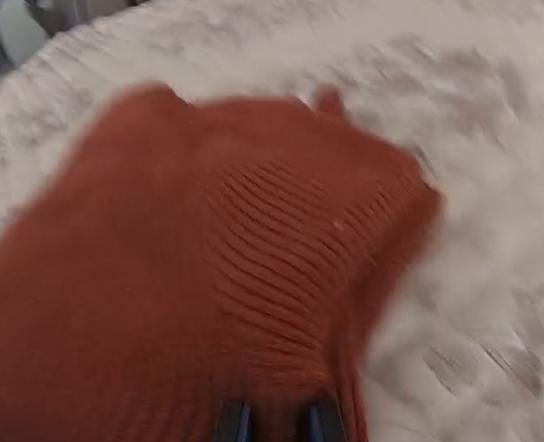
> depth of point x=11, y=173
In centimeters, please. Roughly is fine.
34 centimeters
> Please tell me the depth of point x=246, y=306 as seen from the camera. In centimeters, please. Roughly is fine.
12 centimeters
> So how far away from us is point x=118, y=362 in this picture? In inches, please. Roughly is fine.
5 inches
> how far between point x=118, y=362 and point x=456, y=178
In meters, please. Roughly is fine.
0.15 meters
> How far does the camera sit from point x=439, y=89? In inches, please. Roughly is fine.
10 inches
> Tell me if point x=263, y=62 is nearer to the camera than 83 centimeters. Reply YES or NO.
YES
